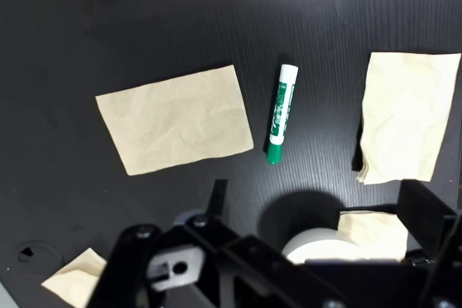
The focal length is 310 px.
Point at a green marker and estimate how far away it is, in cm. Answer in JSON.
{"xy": [288, 73], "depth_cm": 34.9}
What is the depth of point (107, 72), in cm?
35.0
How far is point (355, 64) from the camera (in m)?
0.361
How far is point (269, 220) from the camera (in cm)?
43.9
